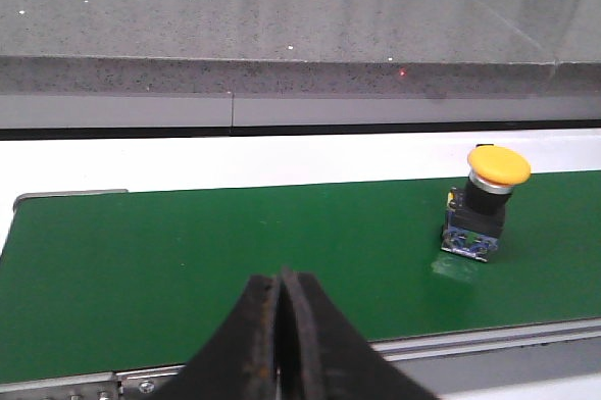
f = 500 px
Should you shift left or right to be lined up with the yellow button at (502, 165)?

right

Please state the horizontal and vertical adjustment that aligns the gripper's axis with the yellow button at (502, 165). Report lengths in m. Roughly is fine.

right by 0.15m and down by 0.03m

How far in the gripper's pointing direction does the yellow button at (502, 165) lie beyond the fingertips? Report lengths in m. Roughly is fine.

0.22m

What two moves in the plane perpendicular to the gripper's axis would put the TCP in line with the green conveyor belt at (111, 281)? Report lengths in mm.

left by 102mm and down by 92mm

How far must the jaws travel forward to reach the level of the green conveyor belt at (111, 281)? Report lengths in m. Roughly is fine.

0.18m

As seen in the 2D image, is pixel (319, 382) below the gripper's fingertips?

yes

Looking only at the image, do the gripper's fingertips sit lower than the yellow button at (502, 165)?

yes

